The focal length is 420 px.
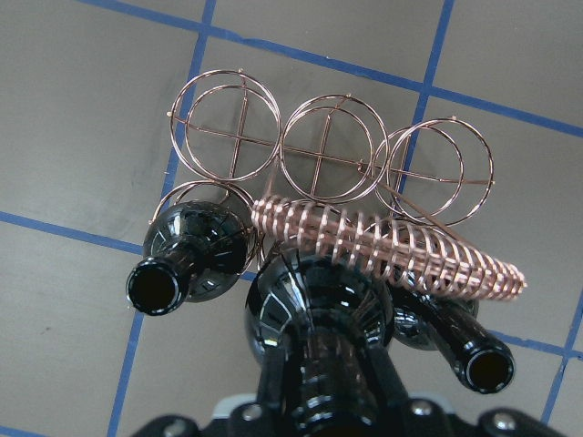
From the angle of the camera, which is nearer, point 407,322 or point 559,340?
point 407,322

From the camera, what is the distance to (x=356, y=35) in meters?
0.431

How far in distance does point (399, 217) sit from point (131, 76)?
0.313m

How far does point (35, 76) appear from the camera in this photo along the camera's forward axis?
427mm

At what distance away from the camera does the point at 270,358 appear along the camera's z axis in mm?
148

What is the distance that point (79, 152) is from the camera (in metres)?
0.436

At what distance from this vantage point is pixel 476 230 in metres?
0.458

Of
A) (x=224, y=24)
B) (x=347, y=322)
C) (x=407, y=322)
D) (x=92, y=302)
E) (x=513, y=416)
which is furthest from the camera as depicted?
(x=92, y=302)

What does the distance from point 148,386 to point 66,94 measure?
32.4 cm

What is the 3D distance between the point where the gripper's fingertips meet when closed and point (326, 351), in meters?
0.030

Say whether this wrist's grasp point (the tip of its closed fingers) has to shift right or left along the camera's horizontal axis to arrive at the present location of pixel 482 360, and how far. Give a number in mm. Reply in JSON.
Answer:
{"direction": "right", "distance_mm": 80}

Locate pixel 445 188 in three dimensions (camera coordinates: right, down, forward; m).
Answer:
(0.159, -0.029, 0.451)

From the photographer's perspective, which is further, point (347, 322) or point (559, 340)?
point (559, 340)

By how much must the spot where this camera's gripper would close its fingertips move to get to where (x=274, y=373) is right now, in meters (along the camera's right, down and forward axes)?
(-0.018, -0.009, -0.023)

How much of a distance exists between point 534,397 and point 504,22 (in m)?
0.416

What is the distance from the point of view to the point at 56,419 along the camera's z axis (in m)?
0.468

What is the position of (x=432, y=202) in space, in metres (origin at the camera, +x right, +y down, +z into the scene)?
(0.145, -0.014, 0.451)

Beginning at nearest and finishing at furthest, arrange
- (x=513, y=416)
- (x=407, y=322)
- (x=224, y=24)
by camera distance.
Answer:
1. (x=513, y=416)
2. (x=407, y=322)
3. (x=224, y=24)

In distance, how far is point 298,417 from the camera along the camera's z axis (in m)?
0.111

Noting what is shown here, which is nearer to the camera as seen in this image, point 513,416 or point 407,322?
point 513,416

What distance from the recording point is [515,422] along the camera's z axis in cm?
10.2

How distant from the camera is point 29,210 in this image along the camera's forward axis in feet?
1.450

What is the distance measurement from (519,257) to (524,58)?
21.1 cm

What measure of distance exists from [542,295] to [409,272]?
414 millimetres

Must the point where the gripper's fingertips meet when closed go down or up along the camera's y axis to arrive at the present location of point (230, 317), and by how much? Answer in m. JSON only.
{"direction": "down", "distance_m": 0.051}

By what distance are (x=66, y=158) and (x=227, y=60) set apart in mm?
196

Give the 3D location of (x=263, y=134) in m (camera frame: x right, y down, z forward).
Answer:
(-0.035, -0.085, 0.438)
